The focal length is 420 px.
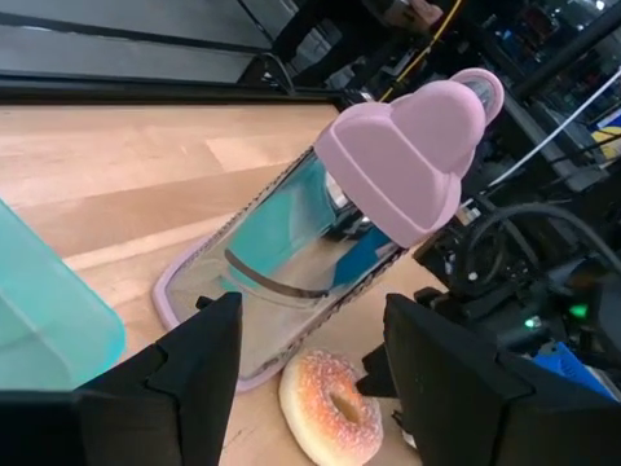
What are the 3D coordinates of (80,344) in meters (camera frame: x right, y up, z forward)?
(-0.137, -0.067, 0.237)

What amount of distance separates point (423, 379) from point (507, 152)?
1.07 metres

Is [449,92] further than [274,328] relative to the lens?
No

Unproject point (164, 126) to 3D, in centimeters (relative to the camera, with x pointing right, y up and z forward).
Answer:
(-15.3, 11.2, 42.8)

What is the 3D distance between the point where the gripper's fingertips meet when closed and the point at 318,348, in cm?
27.9

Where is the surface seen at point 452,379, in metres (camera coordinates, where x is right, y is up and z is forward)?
(0.024, -0.026, 0.075)

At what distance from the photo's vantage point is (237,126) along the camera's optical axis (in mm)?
513

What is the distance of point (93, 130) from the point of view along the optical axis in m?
0.36

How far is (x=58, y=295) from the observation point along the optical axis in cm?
22.4

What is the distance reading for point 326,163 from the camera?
0.22 metres

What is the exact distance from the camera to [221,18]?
9.228 ft

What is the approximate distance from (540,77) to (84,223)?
1.13 m

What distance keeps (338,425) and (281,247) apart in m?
0.17

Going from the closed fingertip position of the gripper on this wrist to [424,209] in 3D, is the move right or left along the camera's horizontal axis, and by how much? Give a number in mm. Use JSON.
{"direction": "right", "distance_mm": 54}

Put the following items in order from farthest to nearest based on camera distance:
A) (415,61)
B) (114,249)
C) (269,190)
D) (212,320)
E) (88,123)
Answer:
(415,61)
(88,123)
(114,249)
(269,190)
(212,320)

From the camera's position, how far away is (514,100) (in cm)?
109.5

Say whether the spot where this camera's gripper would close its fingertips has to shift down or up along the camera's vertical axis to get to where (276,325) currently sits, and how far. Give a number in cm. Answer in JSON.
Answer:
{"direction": "down", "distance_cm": 4.0}

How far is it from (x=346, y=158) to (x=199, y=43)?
2552 mm

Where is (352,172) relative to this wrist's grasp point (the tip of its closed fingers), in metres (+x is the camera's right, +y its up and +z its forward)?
(0.020, 0.050, 0.101)

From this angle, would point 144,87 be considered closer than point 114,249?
No

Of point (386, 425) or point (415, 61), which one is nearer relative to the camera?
point (386, 425)

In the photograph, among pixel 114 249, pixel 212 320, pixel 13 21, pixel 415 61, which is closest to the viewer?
pixel 212 320

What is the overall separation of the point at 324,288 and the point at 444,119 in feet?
0.38

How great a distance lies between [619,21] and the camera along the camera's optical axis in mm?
969

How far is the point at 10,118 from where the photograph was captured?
31.3 cm

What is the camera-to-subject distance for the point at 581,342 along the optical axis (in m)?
0.32

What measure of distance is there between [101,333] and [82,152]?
0.19m
